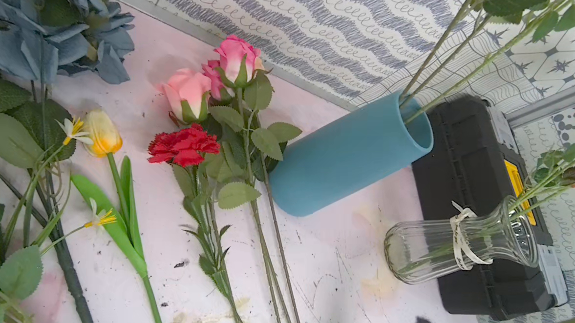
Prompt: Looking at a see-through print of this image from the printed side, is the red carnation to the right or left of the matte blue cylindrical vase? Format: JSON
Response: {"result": "left"}

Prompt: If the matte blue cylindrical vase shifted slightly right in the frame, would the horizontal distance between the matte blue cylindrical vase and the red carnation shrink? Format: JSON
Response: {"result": "no"}

